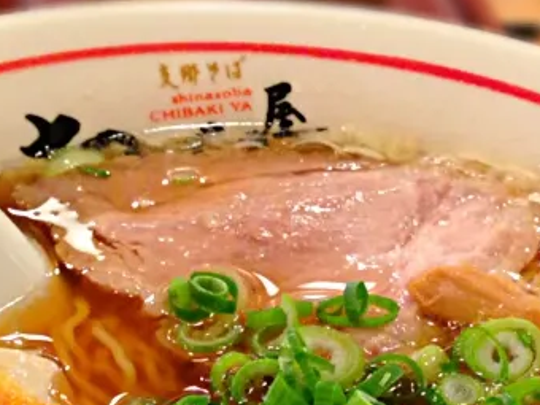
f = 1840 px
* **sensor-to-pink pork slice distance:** 321mm
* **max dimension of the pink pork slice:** 90mm
